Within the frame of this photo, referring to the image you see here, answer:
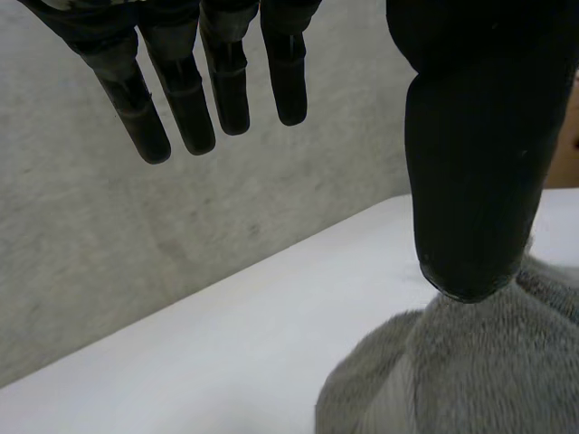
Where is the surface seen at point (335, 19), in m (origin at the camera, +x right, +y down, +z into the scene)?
(0.113, -0.507, 0.890)

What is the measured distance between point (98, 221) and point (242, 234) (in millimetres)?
282

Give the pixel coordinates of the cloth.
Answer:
[470,371]

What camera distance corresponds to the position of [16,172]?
573 millimetres

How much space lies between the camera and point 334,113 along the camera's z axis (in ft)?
2.956

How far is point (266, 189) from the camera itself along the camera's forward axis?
81.1 cm

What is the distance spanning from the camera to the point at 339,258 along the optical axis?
0.726 m

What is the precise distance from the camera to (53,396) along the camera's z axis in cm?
50.6

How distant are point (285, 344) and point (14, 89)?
58.8 centimetres

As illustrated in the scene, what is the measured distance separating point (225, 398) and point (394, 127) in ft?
2.776

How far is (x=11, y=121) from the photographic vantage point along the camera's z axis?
0.566 m

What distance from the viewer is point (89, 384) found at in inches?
20.17

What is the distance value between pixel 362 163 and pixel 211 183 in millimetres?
424

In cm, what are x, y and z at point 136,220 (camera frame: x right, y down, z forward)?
(-29.1, 0.0, 66.9)

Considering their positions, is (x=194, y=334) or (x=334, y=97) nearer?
(x=194, y=334)

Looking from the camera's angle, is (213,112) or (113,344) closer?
(113,344)

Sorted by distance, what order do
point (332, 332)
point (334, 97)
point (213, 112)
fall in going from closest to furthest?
1. point (332, 332)
2. point (213, 112)
3. point (334, 97)

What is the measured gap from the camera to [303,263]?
742 mm
